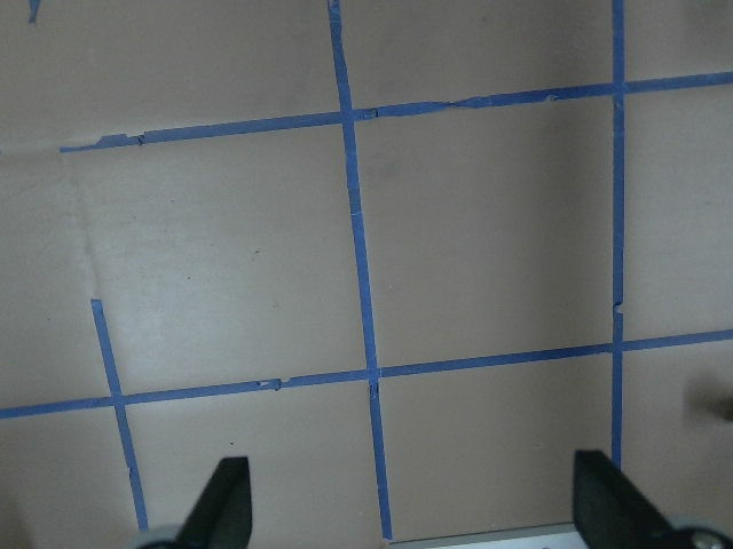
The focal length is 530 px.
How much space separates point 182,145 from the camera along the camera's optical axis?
460mm

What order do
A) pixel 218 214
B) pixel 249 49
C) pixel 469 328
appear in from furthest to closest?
pixel 469 328 > pixel 218 214 > pixel 249 49

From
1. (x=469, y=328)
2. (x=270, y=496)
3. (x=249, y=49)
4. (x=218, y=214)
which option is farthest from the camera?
(x=270, y=496)

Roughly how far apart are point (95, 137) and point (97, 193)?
1.89 inches

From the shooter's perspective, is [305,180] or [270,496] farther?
[270,496]

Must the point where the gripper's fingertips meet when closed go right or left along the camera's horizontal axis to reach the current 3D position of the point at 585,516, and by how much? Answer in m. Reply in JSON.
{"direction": "right", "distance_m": 0.044}

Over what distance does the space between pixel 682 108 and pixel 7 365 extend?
25.92 inches

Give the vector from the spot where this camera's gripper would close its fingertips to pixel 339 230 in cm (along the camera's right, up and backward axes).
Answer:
(-3.8, 9.8, -32.0)

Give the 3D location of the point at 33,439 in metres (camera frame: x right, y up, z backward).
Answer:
(-0.327, -0.161, -0.517)

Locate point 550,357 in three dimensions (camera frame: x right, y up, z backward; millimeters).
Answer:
(175, -80, -513)

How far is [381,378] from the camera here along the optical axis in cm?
51.3

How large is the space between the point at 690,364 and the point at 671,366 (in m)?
0.018

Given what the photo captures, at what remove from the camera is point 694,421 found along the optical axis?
0.533 m

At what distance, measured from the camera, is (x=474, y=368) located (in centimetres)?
51.4

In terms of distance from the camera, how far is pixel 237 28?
441 mm

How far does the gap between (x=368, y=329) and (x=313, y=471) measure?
15.9 centimetres

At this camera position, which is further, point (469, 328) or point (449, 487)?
point (449, 487)

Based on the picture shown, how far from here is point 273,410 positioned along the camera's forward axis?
1.697ft

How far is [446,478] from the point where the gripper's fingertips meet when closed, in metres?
0.413

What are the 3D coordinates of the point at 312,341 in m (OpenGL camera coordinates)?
(-0.054, -0.063, -0.503)

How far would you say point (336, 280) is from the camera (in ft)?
1.610

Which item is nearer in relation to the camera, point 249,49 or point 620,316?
point 249,49

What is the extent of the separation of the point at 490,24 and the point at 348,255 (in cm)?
23.0

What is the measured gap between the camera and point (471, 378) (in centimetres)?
51.6

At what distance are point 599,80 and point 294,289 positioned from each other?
32.4cm

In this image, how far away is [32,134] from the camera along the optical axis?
455 millimetres

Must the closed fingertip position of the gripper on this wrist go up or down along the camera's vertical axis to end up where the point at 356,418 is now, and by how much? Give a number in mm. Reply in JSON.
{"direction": "down", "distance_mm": 83}
